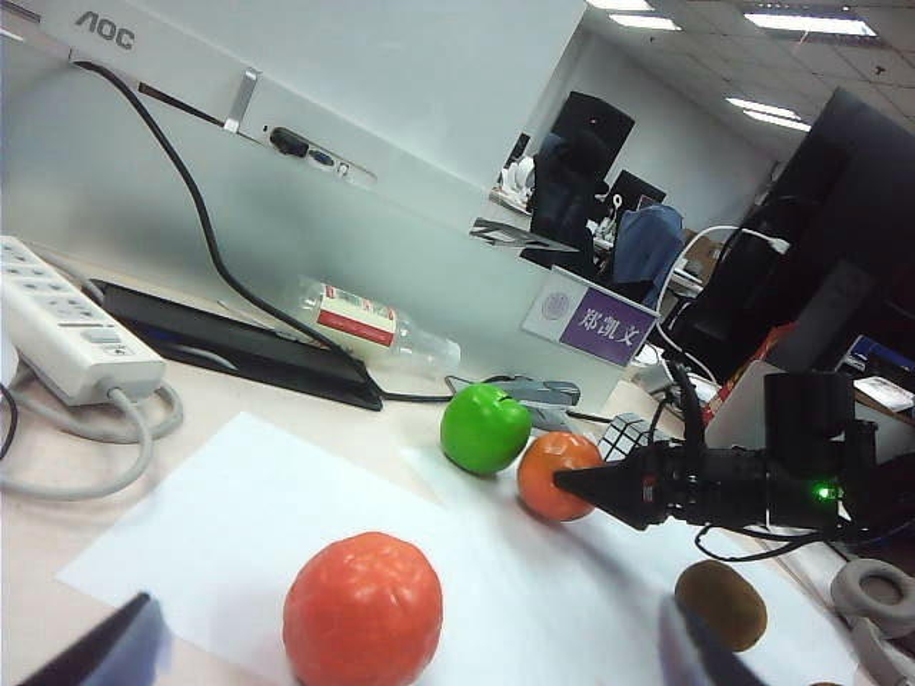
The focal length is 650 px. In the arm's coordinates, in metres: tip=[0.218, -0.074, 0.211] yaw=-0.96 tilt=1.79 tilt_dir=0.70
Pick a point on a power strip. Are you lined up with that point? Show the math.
Power strip: at (65, 322)
Where the gripper would land if lowered straight down: below the picture
Gap right in the picture ≈ -0.219 m
Gap up in the picture ≈ 0.327 m
Picture right, in the arm's axes = (cos(yaw), sin(yaw)) = (cos(-0.96), sin(-0.96)) = (0.574, -0.819)
Picture up, in the arm's axes = (-sin(yaw), cos(yaw)) = (0.819, 0.574)
Move = gap right × picture right + gap up × picture up = -0.219 × (0.574, -0.819) + 0.327 × (0.819, 0.574) = (0.142, 0.367) m
New position = tip + move = (0.218, -0.074) + (0.142, 0.367) = (0.360, 0.293) m
Length of the move = √(0.142² + 0.367²) = 0.394 m
Lined up (within 0.02 m)? 0.394 ≥ 0.02, so no
